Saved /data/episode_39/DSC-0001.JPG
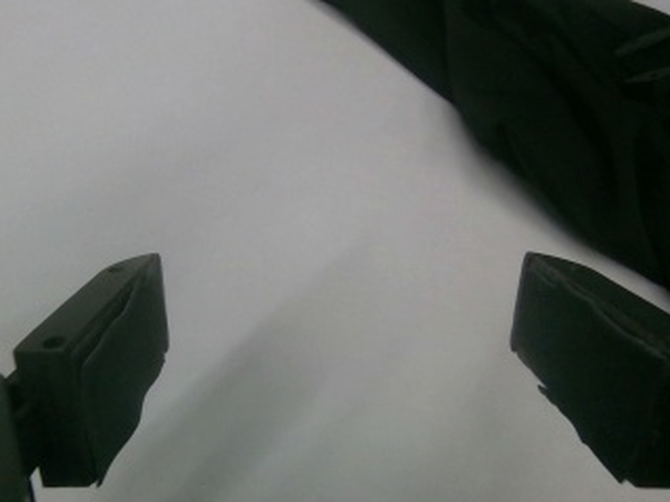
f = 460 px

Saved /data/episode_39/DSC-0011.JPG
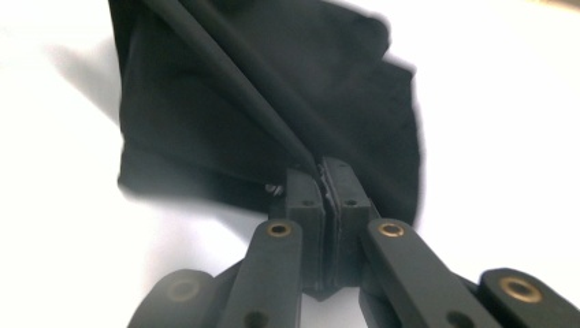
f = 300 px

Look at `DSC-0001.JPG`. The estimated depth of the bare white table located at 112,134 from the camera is 0.18 m.
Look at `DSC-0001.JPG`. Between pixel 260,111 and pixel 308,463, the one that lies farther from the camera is pixel 260,111.
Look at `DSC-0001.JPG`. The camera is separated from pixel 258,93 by 0.21 m.
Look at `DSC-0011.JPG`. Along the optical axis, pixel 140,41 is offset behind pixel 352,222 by 0.07 m.
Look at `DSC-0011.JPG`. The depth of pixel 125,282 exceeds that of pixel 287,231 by 0.05 m.
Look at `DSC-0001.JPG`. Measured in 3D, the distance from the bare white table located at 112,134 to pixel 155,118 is 0.02 m.
